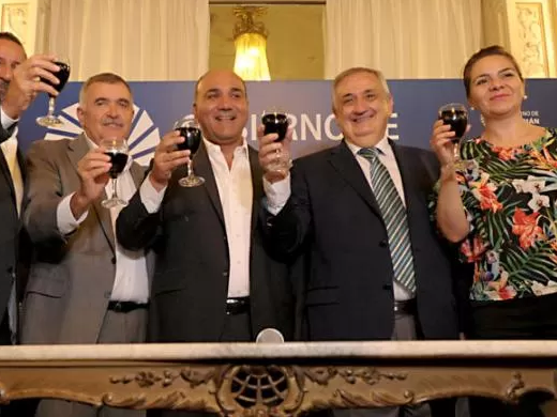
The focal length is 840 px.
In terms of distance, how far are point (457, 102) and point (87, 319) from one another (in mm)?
2114

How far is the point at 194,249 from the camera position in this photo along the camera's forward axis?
242 cm

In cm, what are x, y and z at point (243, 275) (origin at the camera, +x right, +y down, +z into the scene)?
(-10, 19, 245)

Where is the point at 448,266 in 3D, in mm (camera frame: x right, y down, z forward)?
(485, 167, 2441)

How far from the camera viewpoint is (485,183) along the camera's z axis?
2337 millimetres

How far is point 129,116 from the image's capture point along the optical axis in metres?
2.65

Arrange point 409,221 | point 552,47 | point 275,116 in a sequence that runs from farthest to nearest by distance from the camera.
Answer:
point 552,47
point 409,221
point 275,116

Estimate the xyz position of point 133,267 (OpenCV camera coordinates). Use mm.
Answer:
(-437, 179, 2521)

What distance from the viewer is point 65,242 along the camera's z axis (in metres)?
2.45

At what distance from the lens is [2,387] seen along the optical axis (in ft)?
4.84

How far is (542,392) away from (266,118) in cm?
93

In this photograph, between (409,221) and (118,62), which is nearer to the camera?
(409,221)

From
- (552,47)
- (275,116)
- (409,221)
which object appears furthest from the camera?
(552,47)

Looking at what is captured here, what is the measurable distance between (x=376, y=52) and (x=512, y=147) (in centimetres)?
312

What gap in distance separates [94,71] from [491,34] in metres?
2.51

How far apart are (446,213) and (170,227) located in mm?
792

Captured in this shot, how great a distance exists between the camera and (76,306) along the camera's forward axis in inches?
95.0

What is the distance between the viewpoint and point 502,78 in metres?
2.47

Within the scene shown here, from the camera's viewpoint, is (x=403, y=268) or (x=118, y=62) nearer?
(x=403, y=268)

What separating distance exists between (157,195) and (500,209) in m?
0.93

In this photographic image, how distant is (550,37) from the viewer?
4921 millimetres

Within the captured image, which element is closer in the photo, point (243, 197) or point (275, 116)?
point (275, 116)

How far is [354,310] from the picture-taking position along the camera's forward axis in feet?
7.56
